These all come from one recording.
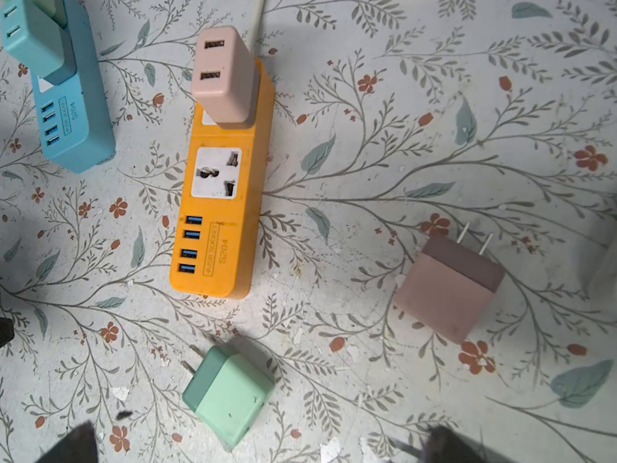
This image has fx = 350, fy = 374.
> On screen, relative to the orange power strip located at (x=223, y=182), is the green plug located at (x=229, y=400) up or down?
Down
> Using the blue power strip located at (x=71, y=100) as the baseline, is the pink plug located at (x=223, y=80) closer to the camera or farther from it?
Closer
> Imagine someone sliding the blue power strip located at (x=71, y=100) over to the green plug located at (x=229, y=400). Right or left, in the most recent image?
Right
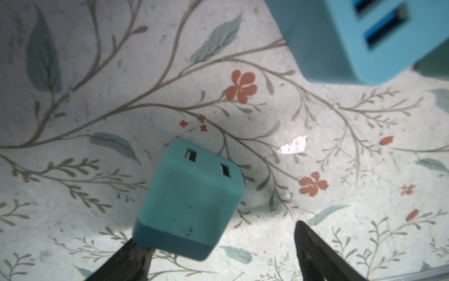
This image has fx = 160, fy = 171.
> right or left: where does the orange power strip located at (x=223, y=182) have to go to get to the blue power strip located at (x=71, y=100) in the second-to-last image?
Left
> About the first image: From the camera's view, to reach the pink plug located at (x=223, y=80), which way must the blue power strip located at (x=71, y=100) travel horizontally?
Right
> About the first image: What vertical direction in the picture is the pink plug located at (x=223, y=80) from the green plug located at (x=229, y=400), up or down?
Up
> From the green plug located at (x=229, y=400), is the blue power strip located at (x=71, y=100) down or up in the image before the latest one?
Up
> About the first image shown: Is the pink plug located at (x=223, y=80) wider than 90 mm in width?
No
